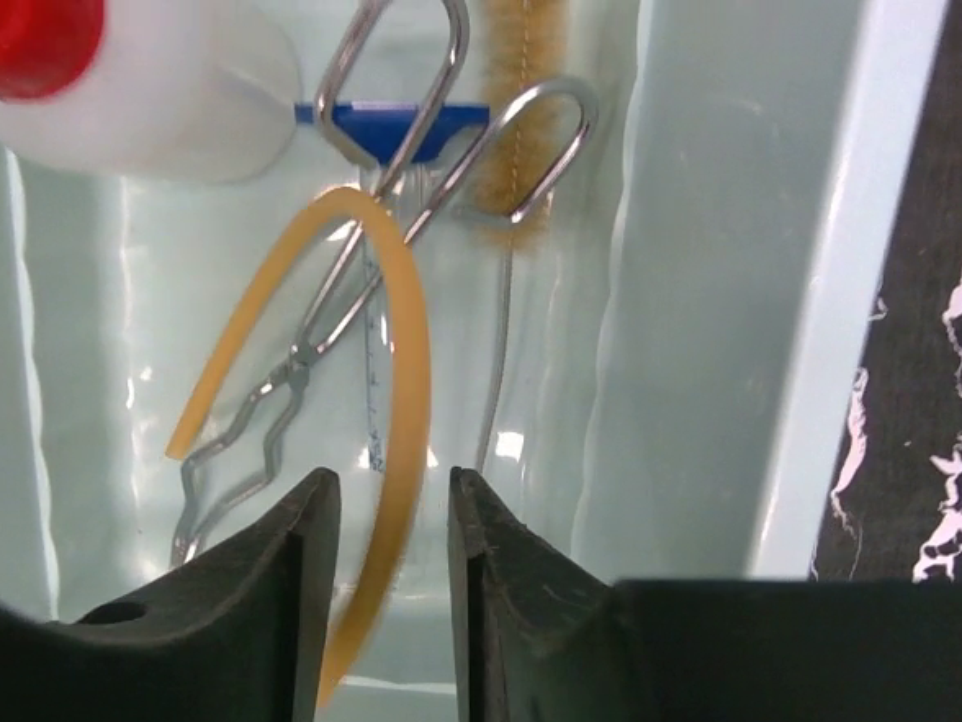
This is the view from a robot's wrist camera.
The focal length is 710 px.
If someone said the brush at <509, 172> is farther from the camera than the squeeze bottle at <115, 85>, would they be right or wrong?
Right
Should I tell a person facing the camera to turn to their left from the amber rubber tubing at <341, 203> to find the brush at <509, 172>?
Yes
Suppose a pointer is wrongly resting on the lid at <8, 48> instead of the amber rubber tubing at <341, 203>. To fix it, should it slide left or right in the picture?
Right
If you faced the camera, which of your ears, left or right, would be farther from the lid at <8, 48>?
Left
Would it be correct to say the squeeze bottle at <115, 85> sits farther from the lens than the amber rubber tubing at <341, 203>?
No
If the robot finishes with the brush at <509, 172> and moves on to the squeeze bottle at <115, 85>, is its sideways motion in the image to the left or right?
Left
